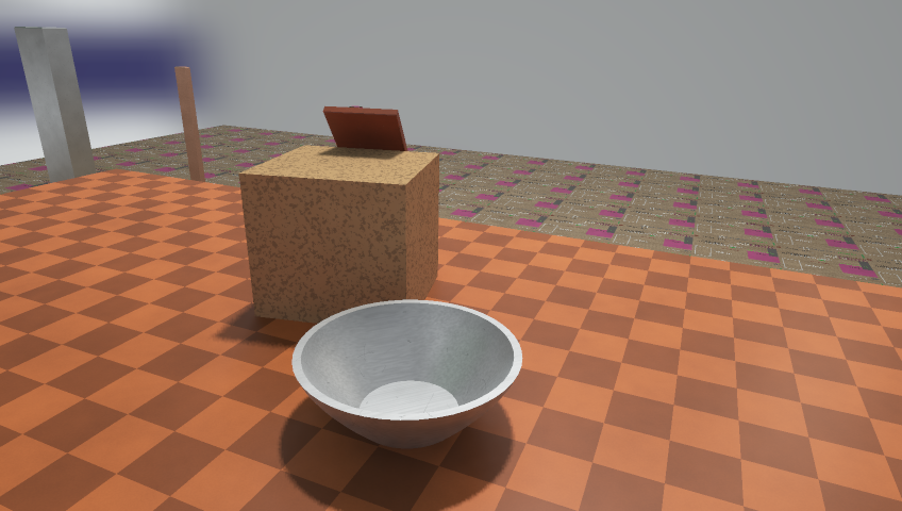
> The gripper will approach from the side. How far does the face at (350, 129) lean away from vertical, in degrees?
approx. 38 deg
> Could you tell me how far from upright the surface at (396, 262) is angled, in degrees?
approx. 0 deg
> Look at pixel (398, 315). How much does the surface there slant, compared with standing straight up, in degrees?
approx. 29 deg
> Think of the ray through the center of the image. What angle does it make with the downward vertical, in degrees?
approx. 69 deg
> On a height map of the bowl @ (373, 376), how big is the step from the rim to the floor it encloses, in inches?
approx. 1.5 inches
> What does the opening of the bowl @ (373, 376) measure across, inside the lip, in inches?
approx. 4.3 inches
